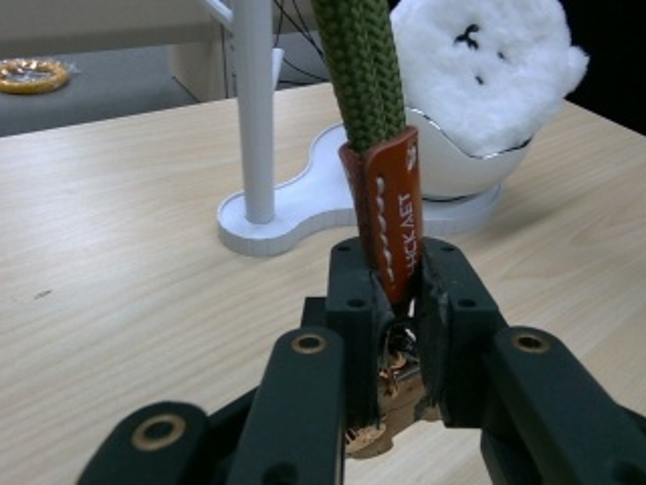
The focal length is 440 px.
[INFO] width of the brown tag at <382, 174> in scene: 0.5 in
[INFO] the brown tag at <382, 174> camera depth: 3.0 in
